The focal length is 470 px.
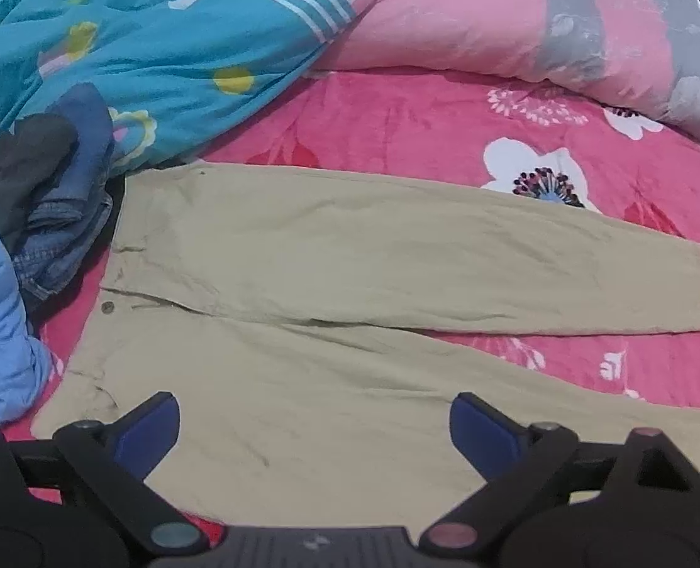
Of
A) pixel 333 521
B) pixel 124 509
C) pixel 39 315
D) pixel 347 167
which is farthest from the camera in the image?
pixel 347 167

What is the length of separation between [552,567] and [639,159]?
2.837ft

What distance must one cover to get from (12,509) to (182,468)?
0.44 metres

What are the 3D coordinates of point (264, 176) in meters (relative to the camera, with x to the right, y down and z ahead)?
(-0.115, -0.147, 0.631)

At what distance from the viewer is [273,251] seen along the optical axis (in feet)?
1.89

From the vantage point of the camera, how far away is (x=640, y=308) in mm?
568

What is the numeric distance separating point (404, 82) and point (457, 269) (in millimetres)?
369

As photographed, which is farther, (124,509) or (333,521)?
(333,521)

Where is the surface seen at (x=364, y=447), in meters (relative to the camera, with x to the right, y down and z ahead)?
(0.017, 0.170, 0.475)

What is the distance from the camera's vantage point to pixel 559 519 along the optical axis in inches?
2.56

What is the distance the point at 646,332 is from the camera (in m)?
0.55

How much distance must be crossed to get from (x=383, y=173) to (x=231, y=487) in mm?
455

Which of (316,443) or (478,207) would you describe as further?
(478,207)

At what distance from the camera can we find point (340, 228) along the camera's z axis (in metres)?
0.60

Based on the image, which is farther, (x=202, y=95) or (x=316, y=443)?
(x=202, y=95)

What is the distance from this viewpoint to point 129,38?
0.58 metres

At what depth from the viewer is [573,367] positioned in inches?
20.78

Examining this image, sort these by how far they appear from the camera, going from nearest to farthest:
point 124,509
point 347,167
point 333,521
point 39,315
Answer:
point 124,509 → point 333,521 → point 39,315 → point 347,167

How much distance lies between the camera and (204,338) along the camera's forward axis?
1.699 ft

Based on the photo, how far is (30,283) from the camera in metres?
0.50

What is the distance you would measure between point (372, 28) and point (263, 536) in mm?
776

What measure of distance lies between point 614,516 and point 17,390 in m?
0.59

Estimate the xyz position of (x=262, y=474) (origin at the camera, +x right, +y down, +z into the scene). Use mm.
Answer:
(-88, 197, 458)
